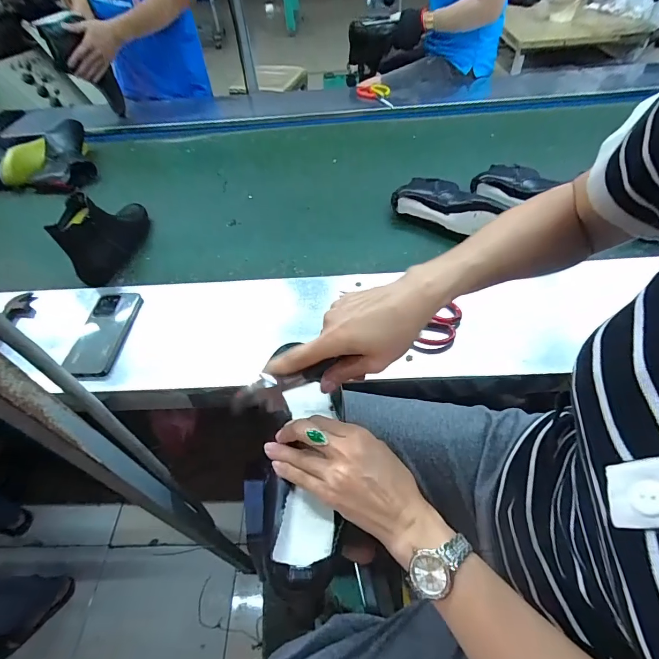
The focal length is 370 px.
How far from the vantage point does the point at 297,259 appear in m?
0.763

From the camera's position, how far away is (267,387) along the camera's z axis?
31.9cm

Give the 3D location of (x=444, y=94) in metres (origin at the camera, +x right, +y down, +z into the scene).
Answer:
(0.414, -0.843, 1.331)

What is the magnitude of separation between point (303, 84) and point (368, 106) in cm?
88.7

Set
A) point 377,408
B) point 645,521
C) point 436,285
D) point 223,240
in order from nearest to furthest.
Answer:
point 645,521, point 436,285, point 377,408, point 223,240

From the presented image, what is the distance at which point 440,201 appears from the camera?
765 millimetres

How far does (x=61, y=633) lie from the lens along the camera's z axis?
0.996m

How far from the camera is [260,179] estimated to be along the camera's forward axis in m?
0.978

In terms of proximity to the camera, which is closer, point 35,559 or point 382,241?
point 382,241

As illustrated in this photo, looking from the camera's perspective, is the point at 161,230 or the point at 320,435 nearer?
the point at 320,435

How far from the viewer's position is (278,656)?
0.404 meters

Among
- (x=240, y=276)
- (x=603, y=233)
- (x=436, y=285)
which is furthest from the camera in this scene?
(x=240, y=276)

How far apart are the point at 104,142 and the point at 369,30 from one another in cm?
97.7

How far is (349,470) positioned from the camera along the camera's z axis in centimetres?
29.4

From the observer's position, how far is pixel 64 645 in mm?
983

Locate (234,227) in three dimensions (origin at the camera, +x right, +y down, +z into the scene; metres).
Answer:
(-0.223, -0.239, 0.872)

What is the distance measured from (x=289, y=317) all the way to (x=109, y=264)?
0.401 meters

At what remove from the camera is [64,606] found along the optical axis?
1022 millimetres

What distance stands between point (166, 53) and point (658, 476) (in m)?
1.581

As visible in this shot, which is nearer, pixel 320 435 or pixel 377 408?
pixel 320 435

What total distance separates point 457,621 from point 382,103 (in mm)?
1331

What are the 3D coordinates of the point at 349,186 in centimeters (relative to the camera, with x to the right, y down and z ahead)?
(5.9, -42.2, 109.5)

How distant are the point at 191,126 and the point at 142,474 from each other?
3.671 ft
